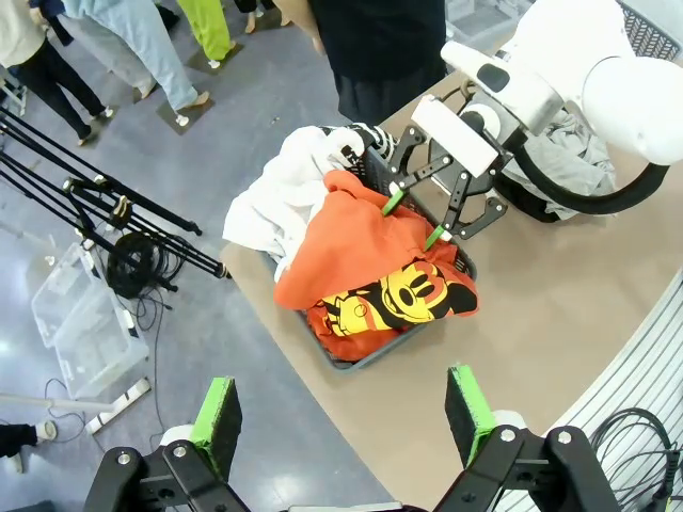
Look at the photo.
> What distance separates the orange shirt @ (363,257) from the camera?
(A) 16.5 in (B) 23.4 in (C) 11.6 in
(A) 16.5 in
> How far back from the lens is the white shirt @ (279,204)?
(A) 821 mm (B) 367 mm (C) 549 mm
(C) 549 mm
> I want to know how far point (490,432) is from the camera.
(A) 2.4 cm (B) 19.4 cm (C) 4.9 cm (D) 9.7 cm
(D) 9.7 cm
